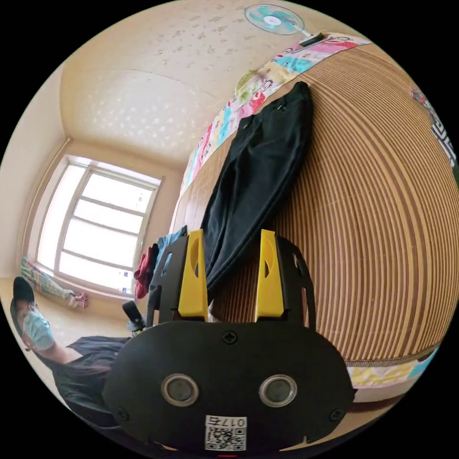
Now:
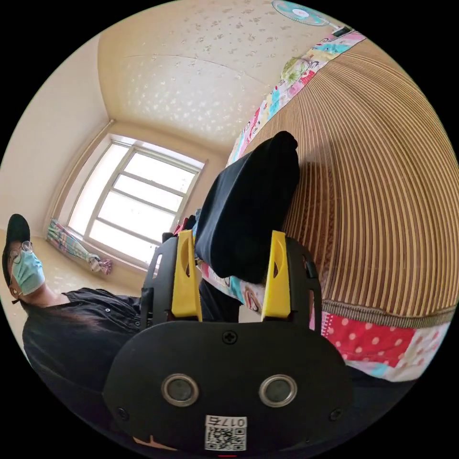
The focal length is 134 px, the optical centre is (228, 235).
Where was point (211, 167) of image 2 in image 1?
[167, 183]
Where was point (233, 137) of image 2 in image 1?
[187, 152]
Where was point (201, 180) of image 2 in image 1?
[159, 197]
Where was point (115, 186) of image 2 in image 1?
[76, 213]
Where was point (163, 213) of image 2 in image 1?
[126, 237]
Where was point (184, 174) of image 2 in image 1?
[141, 192]
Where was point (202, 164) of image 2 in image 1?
[159, 181]
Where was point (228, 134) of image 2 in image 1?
[182, 148]
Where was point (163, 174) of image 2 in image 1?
[121, 195]
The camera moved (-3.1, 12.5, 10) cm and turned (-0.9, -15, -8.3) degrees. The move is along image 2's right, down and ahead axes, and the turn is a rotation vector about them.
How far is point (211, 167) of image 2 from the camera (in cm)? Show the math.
Same point in image 1: (167, 183)
Lens distortion: too large to triangulate
Depth ≈ 186.7 cm
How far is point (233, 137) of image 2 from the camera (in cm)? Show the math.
Same point in image 1: (187, 152)
Lens distortion: too large to triangulate
Depth ≈ 154.6 cm
